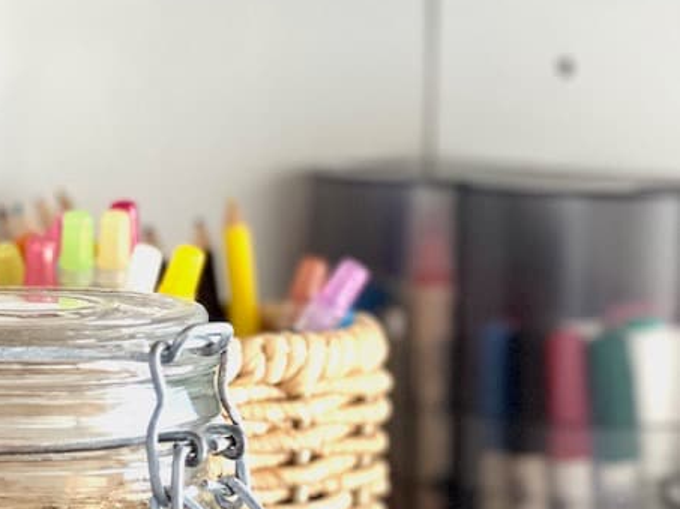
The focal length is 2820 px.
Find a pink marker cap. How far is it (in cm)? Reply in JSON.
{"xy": [568, 395], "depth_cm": 86.3}
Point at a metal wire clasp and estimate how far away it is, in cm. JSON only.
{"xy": [227, 484], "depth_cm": 61.1}
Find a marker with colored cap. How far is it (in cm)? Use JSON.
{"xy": [431, 443], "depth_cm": 90.9}
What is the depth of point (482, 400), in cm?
88.7
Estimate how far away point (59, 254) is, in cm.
68.8
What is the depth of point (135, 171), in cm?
84.2
